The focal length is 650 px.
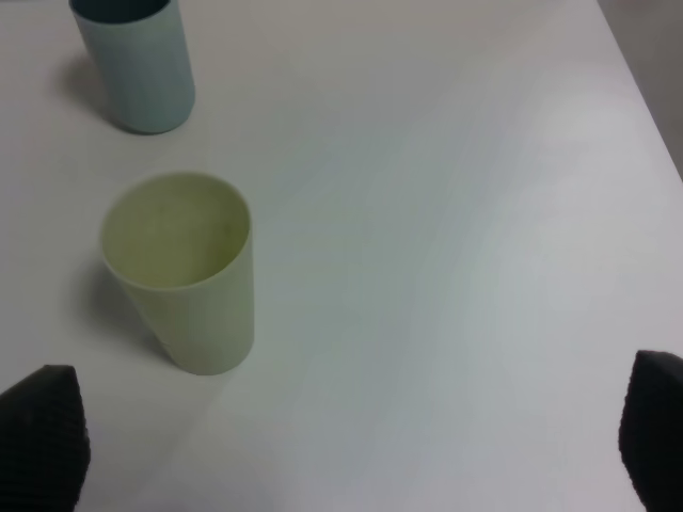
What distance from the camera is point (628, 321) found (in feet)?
1.442

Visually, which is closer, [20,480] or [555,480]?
[20,480]

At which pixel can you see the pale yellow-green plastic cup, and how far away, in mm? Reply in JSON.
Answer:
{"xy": [181, 273], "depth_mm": 386}

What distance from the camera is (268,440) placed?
0.378 meters

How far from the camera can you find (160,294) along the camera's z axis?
0.305 metres

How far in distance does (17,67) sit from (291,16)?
0.800 ft

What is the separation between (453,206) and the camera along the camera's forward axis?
490mm

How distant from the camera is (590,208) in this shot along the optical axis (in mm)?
496

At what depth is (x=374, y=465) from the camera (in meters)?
0.373

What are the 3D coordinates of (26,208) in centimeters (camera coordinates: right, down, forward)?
(-22.6, -3.5, 46.8)

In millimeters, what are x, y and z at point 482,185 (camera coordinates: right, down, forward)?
(108, -56, 504)

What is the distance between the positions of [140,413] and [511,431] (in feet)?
0.720

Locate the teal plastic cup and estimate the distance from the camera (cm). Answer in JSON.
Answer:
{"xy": [136, 60], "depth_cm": 44.5}

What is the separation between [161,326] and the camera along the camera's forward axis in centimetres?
34.3

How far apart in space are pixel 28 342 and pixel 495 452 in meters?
0.291

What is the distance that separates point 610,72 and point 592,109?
5.9cm

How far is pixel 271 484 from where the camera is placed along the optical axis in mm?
363

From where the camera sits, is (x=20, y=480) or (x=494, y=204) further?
(x=494, y=204)

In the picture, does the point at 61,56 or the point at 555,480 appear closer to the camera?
the point at 555,480
